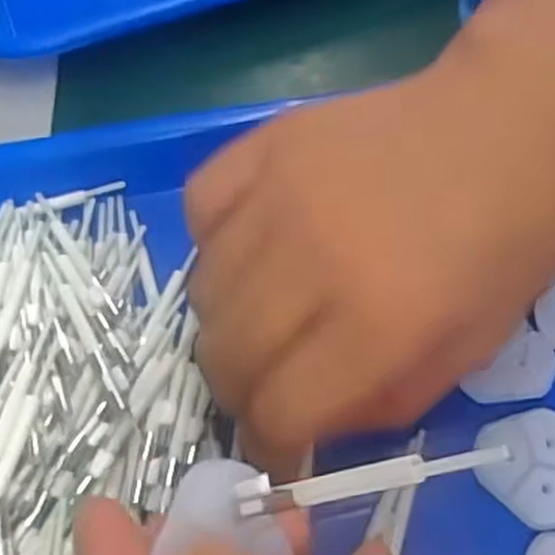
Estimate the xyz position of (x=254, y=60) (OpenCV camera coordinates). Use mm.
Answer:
(-12, -109, 375)

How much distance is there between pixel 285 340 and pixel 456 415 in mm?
90

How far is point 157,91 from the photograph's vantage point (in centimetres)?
37.2

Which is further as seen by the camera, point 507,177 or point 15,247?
point 15,247

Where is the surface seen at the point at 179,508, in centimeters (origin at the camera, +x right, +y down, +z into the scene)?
(-2.1, 4.9, 17.1)

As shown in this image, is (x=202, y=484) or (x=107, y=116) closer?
(x=202, y=484)

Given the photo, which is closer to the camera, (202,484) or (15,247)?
(202,484)

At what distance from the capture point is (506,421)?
0.874ft

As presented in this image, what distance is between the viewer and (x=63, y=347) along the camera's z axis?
260mm

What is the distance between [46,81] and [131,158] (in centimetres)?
7.8

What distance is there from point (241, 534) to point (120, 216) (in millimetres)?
168

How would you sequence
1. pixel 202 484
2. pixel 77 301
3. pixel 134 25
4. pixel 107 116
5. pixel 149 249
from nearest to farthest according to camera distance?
1. pixel 202 484
2. pixel 77 301
3. pixel 149 249
4. pixel 134 25
5. pixel 107 116

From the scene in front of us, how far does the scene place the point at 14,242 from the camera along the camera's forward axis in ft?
0.934

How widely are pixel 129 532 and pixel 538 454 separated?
15.5 cm

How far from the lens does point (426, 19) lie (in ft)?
1.239

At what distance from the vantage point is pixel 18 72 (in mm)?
343

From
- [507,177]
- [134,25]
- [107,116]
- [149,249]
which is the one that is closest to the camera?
[507,177]

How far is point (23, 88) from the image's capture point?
347mm

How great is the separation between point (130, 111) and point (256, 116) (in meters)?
0.095

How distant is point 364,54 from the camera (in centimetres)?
38.6

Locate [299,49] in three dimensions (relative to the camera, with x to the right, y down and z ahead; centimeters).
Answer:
(1.1, -11.5, 37.6)

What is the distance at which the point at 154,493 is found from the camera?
0.254 m

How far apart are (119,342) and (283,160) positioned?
9.0 cm
